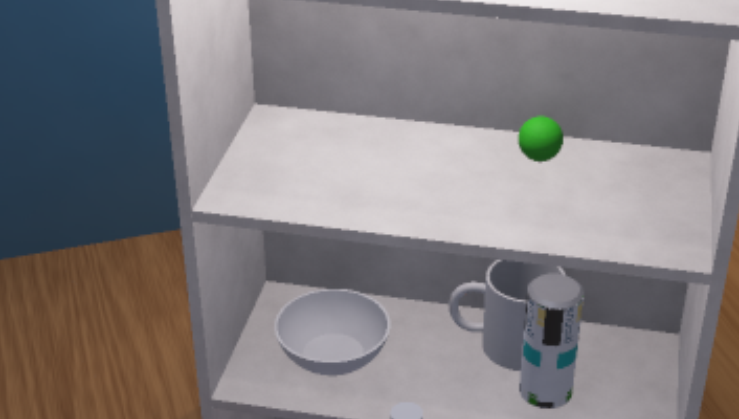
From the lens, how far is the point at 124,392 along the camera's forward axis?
1.629 metres

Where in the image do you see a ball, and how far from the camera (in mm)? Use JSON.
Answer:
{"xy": [541, 139], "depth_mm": 1178}

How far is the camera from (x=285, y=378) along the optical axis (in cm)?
129.3

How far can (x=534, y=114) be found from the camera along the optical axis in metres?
1.238

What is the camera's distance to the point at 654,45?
1.171 meters

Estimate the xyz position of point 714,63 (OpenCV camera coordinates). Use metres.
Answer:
(0.318, -0.134, 1.168)

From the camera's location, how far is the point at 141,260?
1863 mm

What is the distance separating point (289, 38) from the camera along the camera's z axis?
1.250m

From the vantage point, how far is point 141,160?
1845mm

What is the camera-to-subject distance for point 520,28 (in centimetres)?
119.1

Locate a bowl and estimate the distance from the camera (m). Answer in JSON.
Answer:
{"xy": [331, 329], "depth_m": 1.345}
